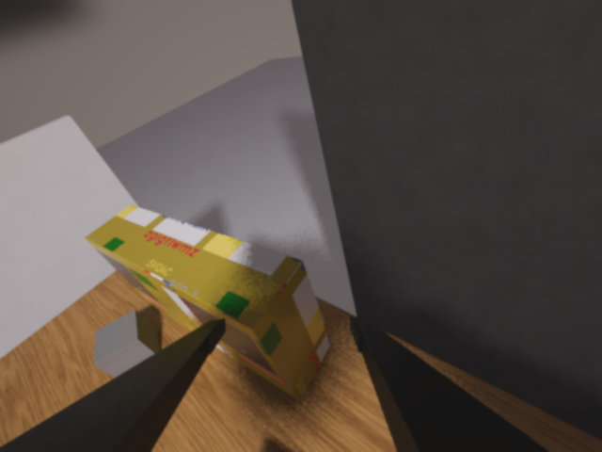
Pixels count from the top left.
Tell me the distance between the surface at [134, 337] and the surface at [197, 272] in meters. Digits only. 0.106
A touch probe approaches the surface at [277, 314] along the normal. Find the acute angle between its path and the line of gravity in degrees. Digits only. 90
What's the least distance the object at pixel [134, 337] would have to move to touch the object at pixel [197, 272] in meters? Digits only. 0.015
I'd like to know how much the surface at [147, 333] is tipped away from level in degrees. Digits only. 90
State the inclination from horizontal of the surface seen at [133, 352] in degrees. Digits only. 90
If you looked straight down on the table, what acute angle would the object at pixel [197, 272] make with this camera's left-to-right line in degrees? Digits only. 33
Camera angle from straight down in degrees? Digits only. 51
